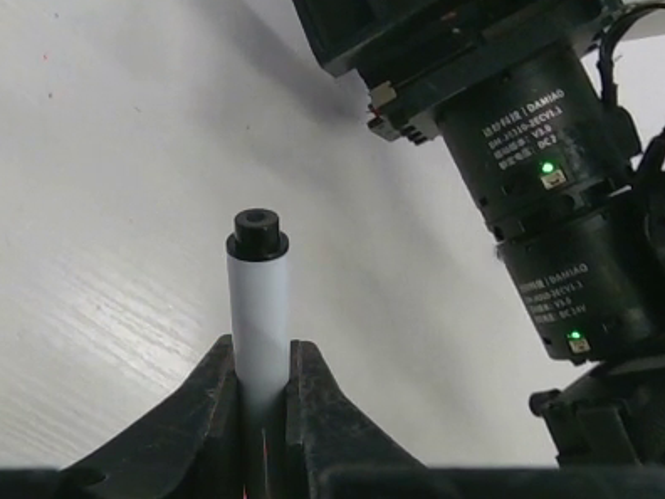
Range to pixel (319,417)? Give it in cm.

9.4

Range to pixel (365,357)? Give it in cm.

34.2

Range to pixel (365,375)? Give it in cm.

34.2

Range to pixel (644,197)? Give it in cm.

21.5

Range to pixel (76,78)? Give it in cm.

25.0

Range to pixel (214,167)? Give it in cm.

28.7

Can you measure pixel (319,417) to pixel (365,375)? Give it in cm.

25.2

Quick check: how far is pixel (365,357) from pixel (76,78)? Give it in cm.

19.1

